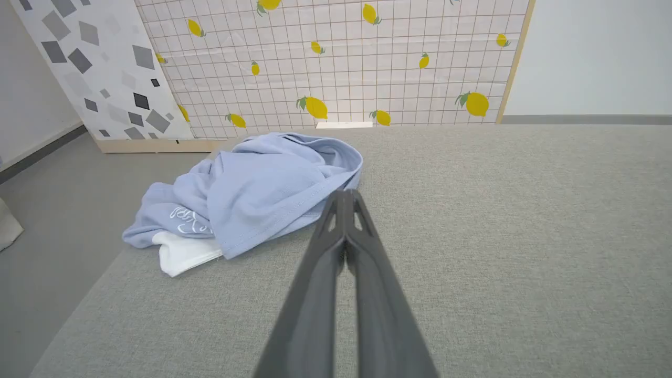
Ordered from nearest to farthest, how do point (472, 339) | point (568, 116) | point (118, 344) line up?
point (472, 339), point (118, 344), point (568, 116)

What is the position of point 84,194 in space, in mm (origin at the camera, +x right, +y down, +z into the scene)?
(-1039, 63, 1017)

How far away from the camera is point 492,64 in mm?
814

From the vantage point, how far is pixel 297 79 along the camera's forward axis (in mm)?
916

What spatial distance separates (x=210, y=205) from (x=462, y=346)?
250 mm

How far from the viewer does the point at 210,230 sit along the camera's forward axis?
27.6 centimetres

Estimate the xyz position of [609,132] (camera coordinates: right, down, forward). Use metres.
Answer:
(0.451, -0.077, 0.399)

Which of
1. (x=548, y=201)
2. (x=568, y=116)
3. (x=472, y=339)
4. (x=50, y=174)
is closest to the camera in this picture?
(x=472, y=339)

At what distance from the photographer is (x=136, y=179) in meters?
1.062

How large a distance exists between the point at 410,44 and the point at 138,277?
887 millimetres

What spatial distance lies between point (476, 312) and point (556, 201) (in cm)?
17.2

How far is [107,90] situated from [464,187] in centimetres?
135.5

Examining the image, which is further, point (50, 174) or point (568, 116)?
point (50, 174)

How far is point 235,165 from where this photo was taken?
0.298 meters

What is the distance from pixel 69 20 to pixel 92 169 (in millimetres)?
645

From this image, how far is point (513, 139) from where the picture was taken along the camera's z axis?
1.299 feet

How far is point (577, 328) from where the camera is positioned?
0.599ft

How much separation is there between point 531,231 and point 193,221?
351 millimetres

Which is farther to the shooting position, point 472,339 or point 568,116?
point 568,116

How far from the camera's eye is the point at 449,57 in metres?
0.818

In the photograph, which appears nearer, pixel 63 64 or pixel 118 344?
pixel 118 344

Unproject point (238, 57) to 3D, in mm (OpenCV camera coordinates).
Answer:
(-339, -427, 888)

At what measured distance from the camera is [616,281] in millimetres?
202
